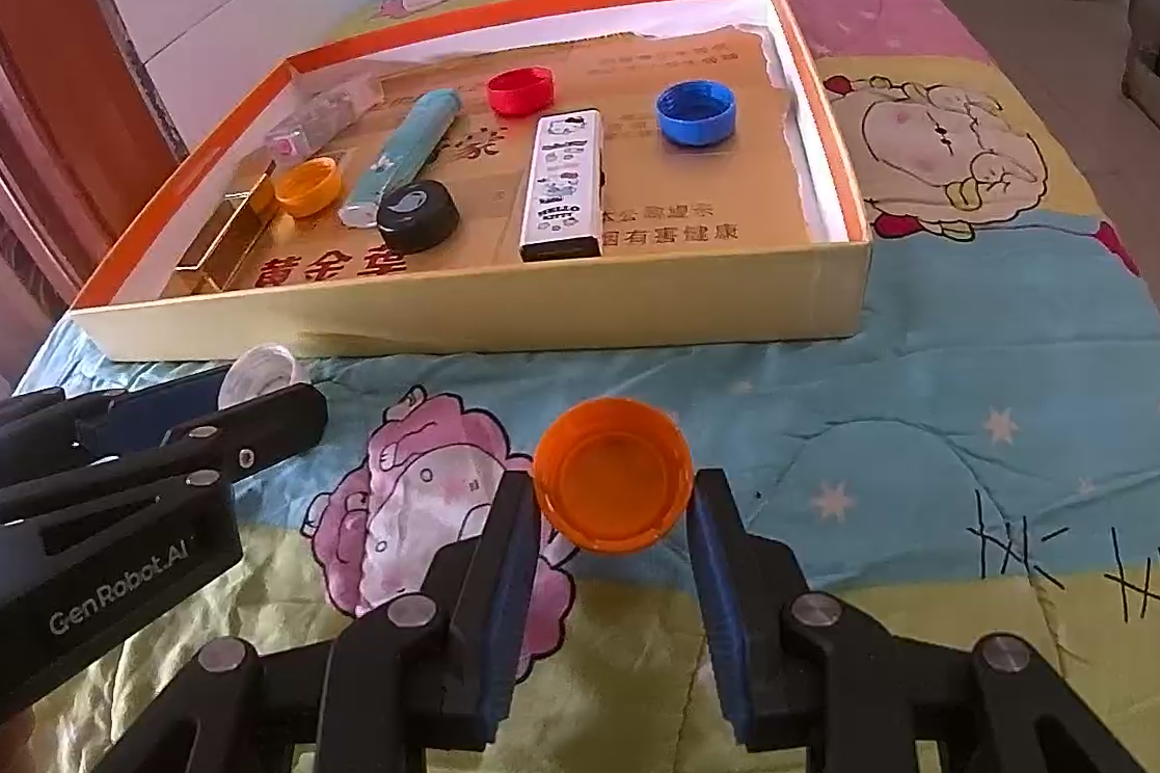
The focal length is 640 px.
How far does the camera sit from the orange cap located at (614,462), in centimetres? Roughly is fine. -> Close to 12 centimetres.
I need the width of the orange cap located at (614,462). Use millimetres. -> About 30 millimetres across.
